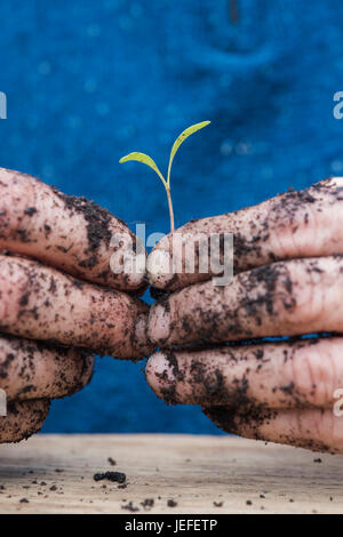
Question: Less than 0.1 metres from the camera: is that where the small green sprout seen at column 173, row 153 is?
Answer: no

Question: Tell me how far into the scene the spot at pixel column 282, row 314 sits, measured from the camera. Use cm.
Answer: 17.6

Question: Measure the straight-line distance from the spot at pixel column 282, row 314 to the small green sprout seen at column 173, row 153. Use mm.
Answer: 61

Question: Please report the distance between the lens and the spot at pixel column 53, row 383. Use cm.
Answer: 19.4

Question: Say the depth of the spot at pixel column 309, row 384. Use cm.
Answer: 17.6

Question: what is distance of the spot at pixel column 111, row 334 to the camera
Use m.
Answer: 0.199

